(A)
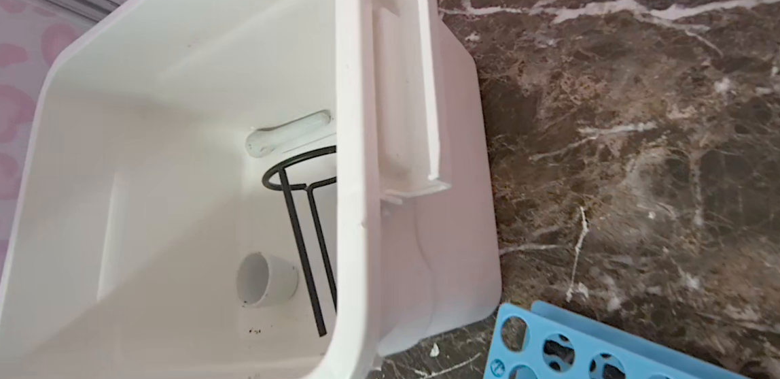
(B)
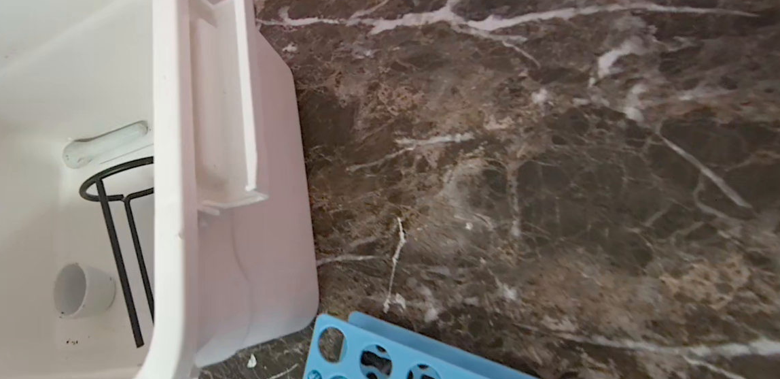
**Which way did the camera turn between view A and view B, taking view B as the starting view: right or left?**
Left

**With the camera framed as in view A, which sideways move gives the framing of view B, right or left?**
Right

